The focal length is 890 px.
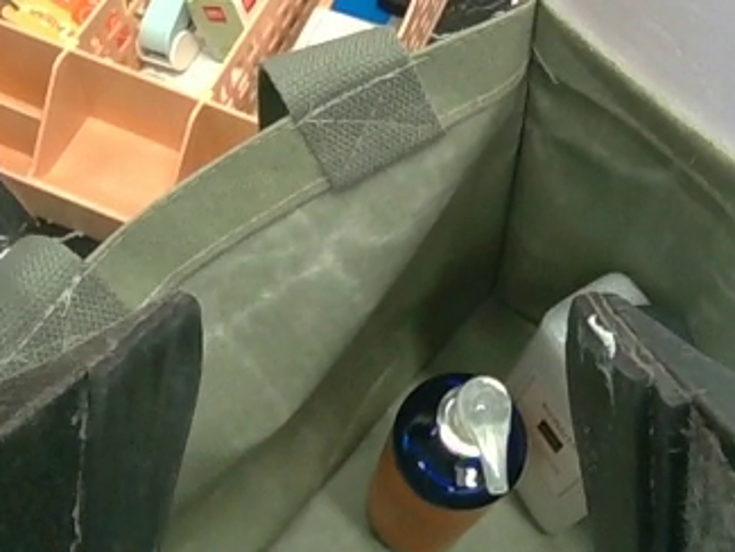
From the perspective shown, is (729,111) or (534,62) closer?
(534,62)

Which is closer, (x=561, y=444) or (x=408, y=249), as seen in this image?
(x=408, y=249)

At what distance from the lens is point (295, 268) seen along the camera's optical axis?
29.4 centimetres

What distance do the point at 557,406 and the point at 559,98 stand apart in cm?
15.0

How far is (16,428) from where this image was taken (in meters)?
0.090

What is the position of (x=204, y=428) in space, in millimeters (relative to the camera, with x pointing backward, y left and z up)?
(-311, 54, -51)

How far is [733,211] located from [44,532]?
0.221m

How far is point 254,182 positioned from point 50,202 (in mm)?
284

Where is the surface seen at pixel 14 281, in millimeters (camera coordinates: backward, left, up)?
(-247, 94, -1)

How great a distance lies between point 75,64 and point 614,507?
0.447 m

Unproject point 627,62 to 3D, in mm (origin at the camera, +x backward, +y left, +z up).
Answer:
(-624, -189, 155)

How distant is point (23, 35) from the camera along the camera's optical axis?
0.487m

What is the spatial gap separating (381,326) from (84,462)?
313mm

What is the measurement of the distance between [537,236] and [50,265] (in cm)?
22.0

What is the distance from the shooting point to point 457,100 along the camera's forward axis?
0.272m

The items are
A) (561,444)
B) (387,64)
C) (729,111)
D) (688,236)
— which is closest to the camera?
(387,64)

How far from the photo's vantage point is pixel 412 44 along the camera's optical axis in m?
0.580

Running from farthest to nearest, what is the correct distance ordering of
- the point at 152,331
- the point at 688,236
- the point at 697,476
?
1. the point at 688,236
2. the point at 152,331
3. the point at 697,476

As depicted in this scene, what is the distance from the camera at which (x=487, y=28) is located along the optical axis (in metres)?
0.257

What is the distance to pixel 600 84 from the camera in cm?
26.3

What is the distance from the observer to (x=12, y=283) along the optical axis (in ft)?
0.809

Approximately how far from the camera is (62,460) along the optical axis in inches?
3.75

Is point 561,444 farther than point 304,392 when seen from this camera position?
Yes
